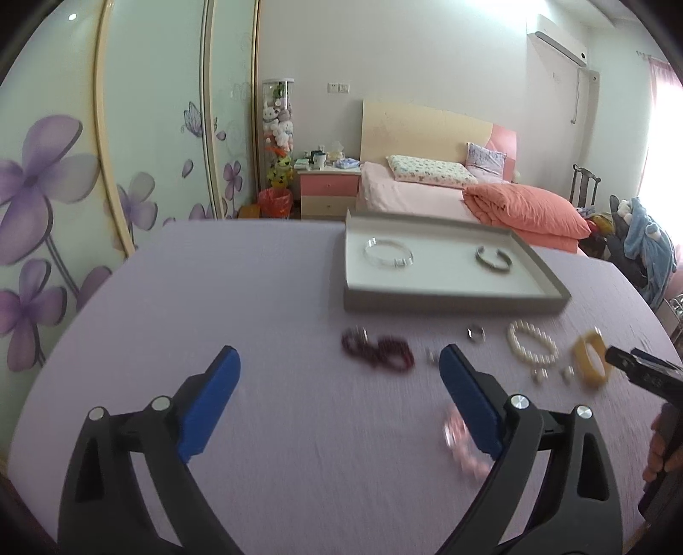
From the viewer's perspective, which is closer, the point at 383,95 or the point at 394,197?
the point at 394,197

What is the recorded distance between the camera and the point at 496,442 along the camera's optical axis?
58 millimetres

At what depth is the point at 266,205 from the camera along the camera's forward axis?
181.4cm

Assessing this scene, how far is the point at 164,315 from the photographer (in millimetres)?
258

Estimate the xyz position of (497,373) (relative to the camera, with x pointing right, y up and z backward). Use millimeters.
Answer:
(157, -95, -217)

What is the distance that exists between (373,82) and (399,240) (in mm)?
1984

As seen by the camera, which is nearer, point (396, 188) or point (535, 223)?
point (535, 223)

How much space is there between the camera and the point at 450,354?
0.328 feet

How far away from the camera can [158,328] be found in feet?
0.79

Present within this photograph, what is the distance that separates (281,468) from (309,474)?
0.068 ft

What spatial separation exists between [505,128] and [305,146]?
184.9cm

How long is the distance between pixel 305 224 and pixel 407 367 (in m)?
0.31

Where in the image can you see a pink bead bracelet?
(463, 446)

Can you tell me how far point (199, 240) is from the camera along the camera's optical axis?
1.311 ft

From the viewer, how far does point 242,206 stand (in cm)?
181.0

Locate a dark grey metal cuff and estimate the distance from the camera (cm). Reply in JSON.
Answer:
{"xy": [493, 258], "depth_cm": 39.0}

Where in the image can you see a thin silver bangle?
(389, 253)

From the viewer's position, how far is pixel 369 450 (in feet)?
0.54

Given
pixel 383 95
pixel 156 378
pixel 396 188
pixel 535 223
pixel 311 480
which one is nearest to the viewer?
pixel 311 480

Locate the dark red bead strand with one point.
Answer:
(378,352)

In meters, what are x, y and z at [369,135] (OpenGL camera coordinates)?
(0.226, 1.156, -1.883)
